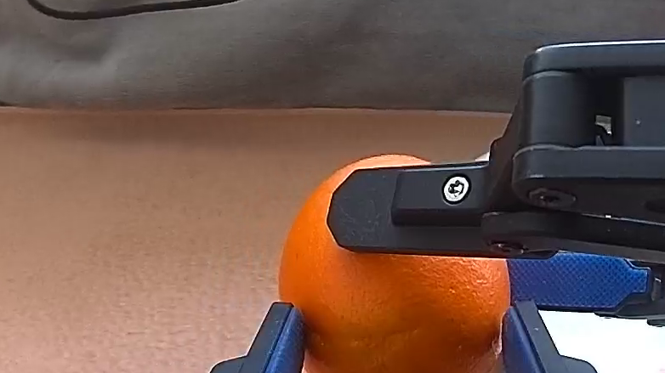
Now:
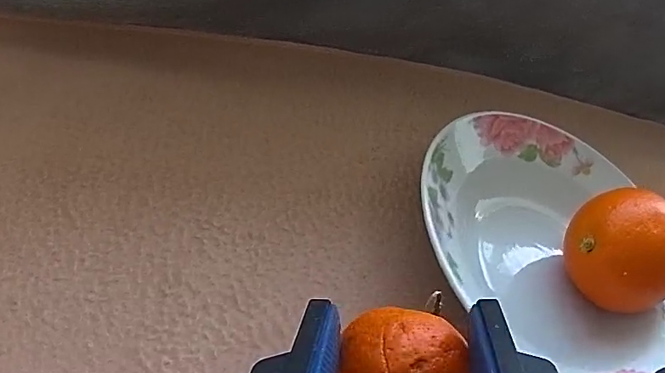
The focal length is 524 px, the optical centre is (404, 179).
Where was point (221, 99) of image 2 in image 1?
[264, 167]
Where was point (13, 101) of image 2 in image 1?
[77, 186]
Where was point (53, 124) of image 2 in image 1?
[116, 203]
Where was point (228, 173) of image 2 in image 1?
[276, 231]
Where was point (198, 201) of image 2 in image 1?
[251, 258]
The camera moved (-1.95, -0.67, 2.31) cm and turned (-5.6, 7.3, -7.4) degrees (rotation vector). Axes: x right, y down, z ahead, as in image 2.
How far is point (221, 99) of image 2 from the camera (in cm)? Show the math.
Same point in image 1: (264, 167)
Lens distortion: too large to triangulate
Estimated depth ≈ 24.9 cm
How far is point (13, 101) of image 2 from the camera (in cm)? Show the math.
Same point in image 1: (77, 186)
Lens distortion: too large to triangulate
Estimated depth ≈ 19.1 cm
